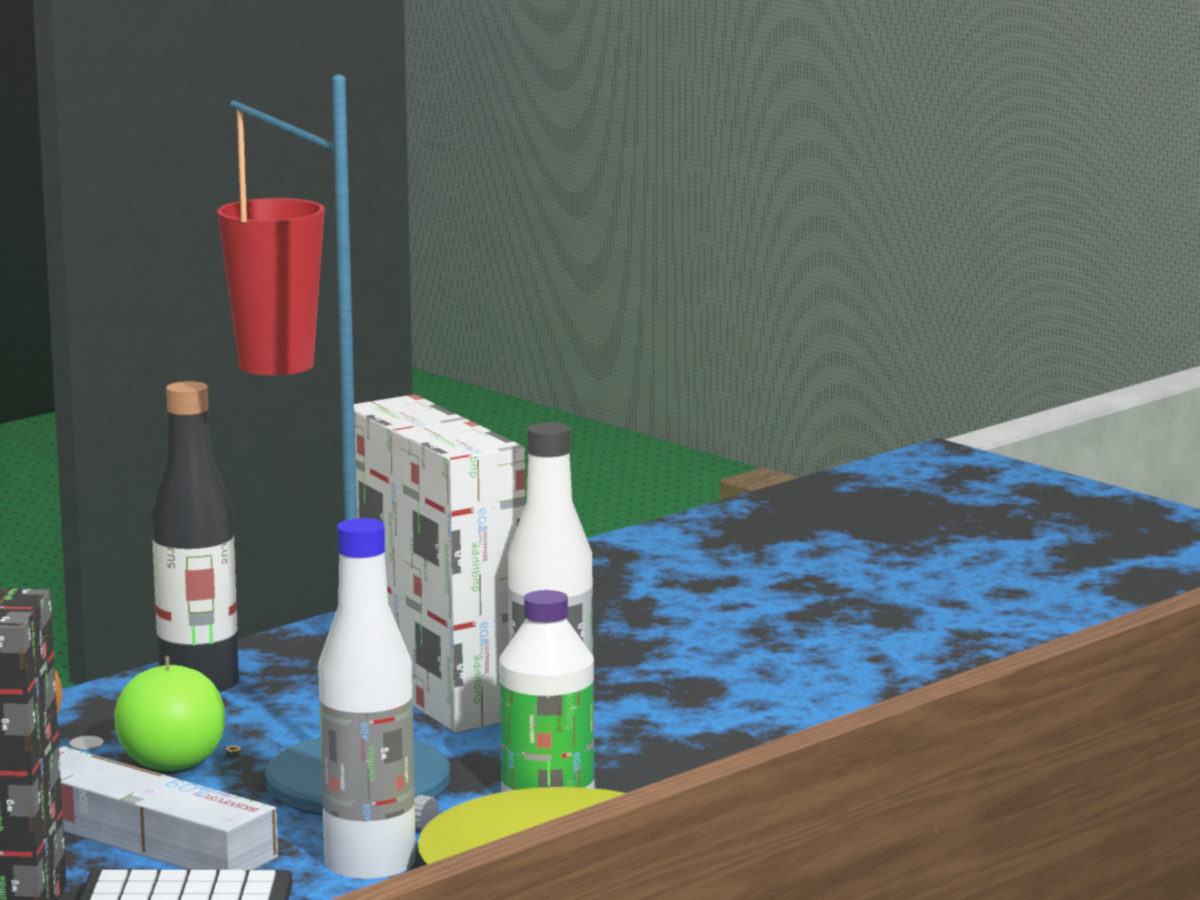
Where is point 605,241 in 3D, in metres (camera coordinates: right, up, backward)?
(0.010, 0.385, -6.098)

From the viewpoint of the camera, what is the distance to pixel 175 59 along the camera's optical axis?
4715 mm

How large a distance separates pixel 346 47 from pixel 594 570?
2.317 m

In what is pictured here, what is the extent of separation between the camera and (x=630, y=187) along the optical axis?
6.018 m

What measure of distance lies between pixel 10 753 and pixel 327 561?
307.1cm

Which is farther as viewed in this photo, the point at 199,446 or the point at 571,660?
the point at 199,446

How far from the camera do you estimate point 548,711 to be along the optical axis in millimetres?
2221

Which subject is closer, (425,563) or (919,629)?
(425,563)

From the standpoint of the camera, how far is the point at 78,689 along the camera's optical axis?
8.140 ft

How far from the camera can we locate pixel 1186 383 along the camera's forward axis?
3.613 metres

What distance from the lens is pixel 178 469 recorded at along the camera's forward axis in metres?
2.432

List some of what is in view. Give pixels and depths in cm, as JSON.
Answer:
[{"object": "coin", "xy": [86, 743], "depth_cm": 237.0}, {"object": "bottle", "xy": [194, 548], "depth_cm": 243.5}]

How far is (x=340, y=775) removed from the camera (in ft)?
6.983

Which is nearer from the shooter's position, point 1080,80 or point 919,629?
point 919,629

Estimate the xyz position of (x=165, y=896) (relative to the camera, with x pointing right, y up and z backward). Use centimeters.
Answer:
(-27.3, -28.1, -207.7)

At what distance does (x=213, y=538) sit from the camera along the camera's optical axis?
8.002ft

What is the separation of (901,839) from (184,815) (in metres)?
0.492

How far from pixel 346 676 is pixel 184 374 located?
2784mm
